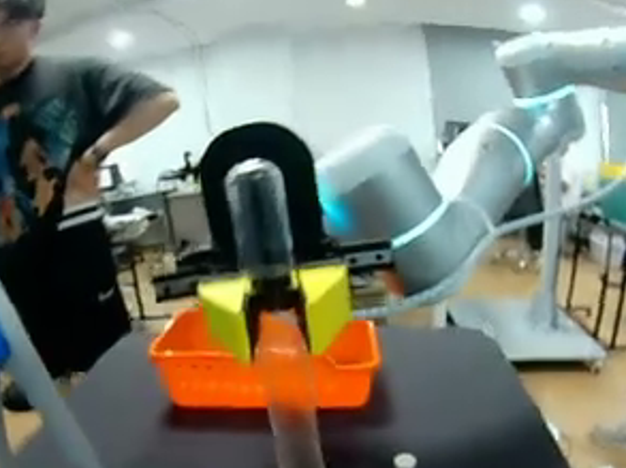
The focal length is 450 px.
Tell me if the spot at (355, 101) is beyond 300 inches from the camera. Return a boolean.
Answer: False
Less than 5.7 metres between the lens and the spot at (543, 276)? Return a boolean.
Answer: True
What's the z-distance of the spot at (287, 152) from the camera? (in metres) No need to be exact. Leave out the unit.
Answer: 0.26
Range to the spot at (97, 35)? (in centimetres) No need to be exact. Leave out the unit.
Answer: 391
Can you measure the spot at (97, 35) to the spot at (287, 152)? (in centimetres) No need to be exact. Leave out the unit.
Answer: 463
